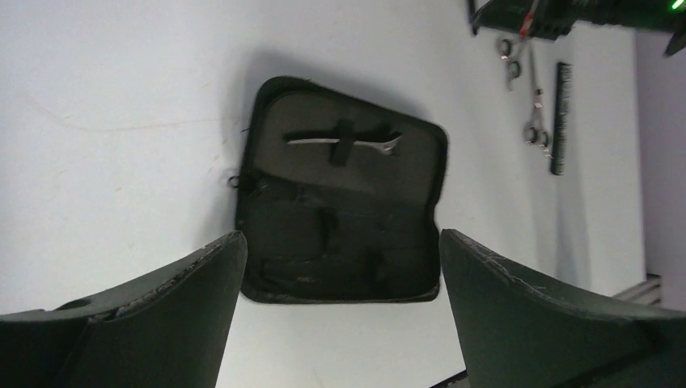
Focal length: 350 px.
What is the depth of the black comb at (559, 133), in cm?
53.1
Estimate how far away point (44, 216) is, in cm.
23.1
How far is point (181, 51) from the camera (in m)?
0.273
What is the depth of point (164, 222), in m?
0.267
